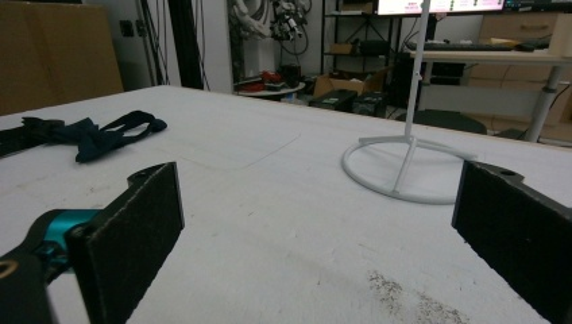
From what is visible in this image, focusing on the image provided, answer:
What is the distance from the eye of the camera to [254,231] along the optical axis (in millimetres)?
208

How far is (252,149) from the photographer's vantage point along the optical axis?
340 millimetres

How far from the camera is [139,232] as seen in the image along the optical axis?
0.236 feet

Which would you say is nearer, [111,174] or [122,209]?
[122,209]

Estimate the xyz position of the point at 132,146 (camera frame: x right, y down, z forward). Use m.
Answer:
(-0.186, -0.018, 0.354)

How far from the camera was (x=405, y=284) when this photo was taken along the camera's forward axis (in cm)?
16.4

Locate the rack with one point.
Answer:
(406, 168)

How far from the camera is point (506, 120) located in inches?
81.08

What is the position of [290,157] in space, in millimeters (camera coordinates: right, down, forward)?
(4, -4, 318)

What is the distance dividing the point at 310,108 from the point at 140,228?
43.9 cm

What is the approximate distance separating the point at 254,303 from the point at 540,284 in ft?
0.418

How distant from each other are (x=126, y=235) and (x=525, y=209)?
89 millimetres

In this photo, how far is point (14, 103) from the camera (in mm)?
1487

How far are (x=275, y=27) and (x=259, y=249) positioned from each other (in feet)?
10.285

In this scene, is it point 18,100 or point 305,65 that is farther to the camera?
point 305,65

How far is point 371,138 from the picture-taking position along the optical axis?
13.19 inches

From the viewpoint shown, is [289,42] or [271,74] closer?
[271,74]

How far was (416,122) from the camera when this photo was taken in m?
1.111
